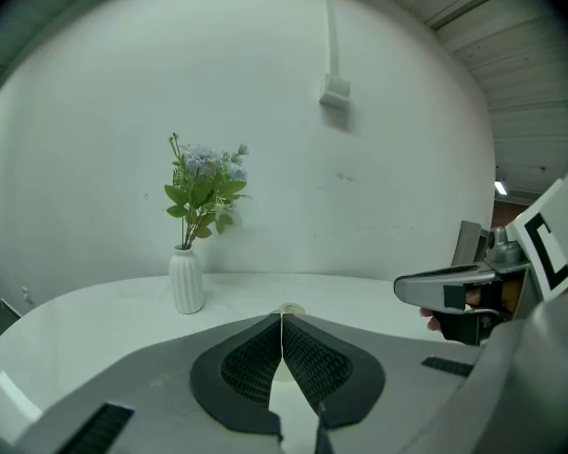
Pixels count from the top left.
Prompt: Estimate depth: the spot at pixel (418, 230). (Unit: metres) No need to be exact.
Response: Somewhere near 0.57 m.

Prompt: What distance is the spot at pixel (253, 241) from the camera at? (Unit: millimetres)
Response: The spot at pixel (253, 241) sits about 428 mm away.

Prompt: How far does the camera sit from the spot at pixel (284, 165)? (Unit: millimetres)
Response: 414 mm.

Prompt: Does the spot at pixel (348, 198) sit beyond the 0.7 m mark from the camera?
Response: No

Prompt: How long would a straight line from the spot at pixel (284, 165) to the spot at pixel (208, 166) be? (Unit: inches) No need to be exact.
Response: Roughly 9 in in a straight line.

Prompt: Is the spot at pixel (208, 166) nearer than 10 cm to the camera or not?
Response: No

